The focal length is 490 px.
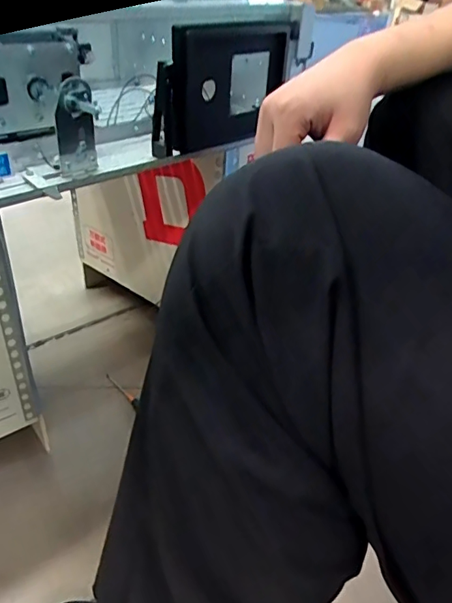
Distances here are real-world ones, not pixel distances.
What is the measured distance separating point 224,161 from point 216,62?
17.3 cm

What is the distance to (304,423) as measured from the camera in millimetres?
217

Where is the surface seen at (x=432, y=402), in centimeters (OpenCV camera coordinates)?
(8.0, 3.9, 19.2)

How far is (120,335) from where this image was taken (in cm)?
105.9

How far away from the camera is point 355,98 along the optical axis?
0.408 m

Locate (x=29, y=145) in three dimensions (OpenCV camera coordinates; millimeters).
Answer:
(-228, -181, 571)

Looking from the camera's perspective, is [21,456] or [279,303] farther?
[21,456]

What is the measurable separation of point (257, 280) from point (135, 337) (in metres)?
0.876

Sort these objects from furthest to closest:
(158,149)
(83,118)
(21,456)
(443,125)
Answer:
(21,456) > (158,149) > (83,118) > (443,125)

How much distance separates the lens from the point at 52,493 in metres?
0.760

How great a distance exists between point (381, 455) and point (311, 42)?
2.038ft

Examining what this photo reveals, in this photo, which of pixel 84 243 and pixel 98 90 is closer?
pixel 98 90

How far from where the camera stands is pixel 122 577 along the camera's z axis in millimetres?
428

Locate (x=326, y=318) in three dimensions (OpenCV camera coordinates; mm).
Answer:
(40, 7, 195)

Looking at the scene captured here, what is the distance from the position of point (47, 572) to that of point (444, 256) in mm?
661

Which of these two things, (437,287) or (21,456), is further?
(21,456)

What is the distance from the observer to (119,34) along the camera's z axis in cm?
93.3

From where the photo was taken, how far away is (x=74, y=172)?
544 mm

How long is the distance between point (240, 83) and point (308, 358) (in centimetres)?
57.3

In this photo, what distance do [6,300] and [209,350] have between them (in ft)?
1.573

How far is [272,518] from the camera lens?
0.786 feet

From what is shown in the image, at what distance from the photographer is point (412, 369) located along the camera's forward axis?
7.62 inches

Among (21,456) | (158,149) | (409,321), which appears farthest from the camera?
(21,456)
